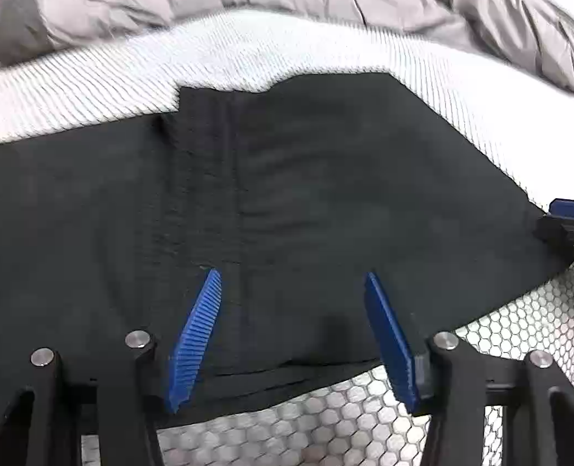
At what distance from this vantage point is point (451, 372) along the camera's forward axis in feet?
0.21

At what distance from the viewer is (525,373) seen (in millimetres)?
61

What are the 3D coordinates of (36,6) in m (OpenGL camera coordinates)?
(-0.392, 0.328, -0.322)

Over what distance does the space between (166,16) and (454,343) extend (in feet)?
2.05

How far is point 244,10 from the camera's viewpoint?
0.58m

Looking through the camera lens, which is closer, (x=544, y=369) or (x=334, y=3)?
(x=544, y=369)

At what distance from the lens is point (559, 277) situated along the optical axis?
0.22 meters

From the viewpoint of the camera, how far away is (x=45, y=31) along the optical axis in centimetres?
33.8

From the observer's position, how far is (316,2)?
59.2cm

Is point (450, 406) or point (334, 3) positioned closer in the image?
point (450, 406)

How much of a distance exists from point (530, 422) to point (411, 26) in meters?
0.79

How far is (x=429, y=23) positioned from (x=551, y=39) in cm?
38.5

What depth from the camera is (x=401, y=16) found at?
0.61m

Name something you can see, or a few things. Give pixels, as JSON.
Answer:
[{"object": "black pants", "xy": [301, 183]}, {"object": "white mesh mattress", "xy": [301, 446]}]

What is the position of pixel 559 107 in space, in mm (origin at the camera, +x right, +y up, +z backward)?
(639, 269, -561)

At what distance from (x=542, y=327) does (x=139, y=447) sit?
0.848 ft

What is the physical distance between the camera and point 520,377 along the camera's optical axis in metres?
0.06
